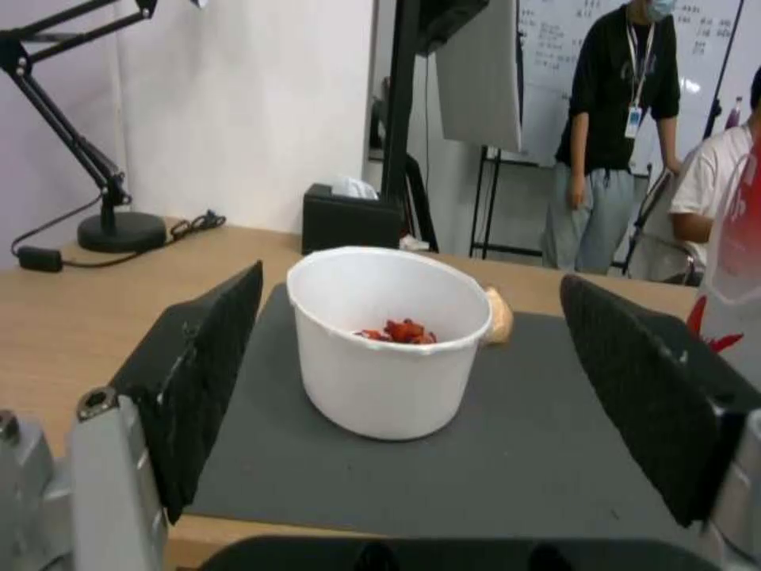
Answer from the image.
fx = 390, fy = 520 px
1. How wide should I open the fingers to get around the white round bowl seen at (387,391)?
0.178 m
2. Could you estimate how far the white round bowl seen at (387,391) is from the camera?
0.354 m
